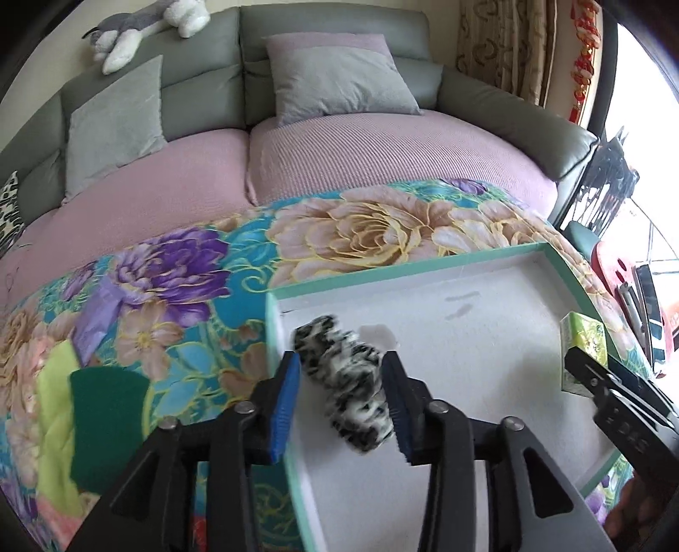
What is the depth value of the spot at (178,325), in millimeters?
197 millimeters.
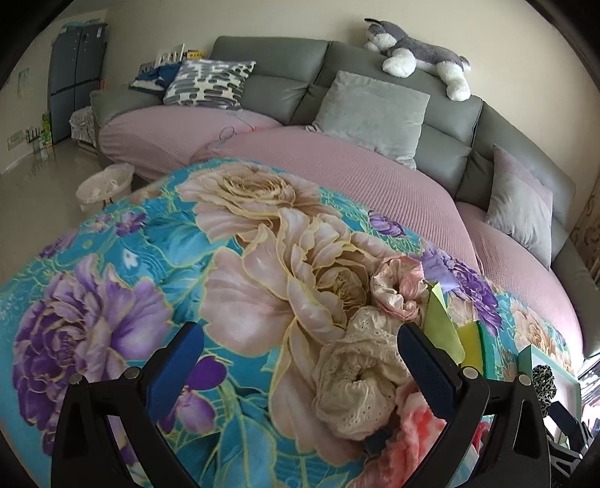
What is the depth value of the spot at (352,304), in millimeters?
227 millimeters.
